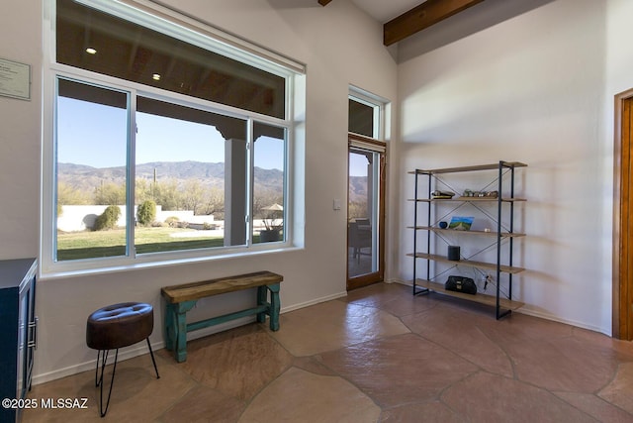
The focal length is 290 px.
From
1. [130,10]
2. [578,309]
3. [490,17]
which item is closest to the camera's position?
[130,10]

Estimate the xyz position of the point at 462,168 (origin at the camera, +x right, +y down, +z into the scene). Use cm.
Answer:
(179, -52, 358)

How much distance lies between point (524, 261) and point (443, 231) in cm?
95

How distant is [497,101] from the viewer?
367 cm

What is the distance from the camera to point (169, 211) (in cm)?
281

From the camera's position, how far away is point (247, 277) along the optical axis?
9.61 ft

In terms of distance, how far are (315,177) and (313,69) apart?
4.37 ft

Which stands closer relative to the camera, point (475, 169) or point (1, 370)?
point (1, 370)

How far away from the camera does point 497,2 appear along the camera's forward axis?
3686 mm

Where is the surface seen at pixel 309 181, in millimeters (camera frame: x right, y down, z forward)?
(-93, -370, 3641)

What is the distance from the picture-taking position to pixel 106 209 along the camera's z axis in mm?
2451

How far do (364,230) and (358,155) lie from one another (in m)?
1.16

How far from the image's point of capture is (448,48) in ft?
13.6

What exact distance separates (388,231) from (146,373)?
144 inches

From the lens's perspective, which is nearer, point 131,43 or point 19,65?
point 19,65

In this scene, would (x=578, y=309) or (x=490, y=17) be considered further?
(x=490, y=17)

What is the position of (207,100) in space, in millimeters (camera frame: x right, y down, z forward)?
(-1107, -1122, 2955)

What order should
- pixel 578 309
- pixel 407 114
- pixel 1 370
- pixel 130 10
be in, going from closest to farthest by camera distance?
pixel 1 370 < pixel 130 10 < pixel 578 309 < pixel 407 114

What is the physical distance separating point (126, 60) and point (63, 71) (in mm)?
484

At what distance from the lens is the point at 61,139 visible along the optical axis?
7.36ft

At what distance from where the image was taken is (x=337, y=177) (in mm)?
3973

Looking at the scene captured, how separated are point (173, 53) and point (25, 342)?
8.33 ft

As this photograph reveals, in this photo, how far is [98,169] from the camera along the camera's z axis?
2404 millimetres
